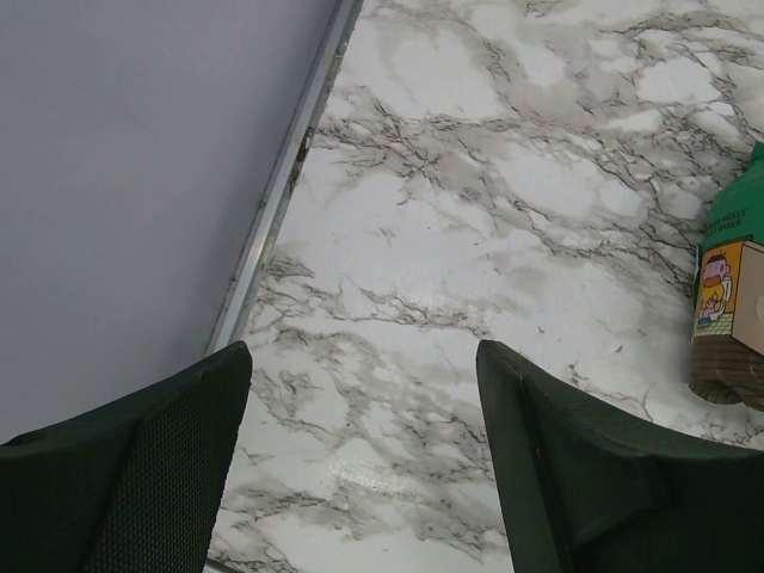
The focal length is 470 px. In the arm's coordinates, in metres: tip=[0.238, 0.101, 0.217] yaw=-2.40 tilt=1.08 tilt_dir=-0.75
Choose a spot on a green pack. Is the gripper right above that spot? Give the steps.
Green pack: pixel (728, 328)
Going straight down, the gripper lands at: (413, 371)
Gap right in the image ≈ 0.186 m
Gap up in the image ≈ 0.019 m
Image right, in the arm's axes = (cos(yaw), sin(yaw)) = (cos(-2.40), sin(-2.40)) = (-0.737, -0.675)
Image up, in the arm's axes = (-sin(yaw), cos(yaw)) = (0.675, -0.737)
Move = gap right × image right + gap up × image up = 0.186 × (-0.737, -0.675) + 0.019 × (0.675, -0.737) = (-0.124, -0.140) m
New position = tip + move = (0.238, 0.101) + (-0.124, -0.140) = (0.114, -0.039) m
Length of the move = √((-0.124)² + (-0.140)²) = 0.187 m
Lined up (within 0.02 m)? 0.187 ≥ 0.02, so no
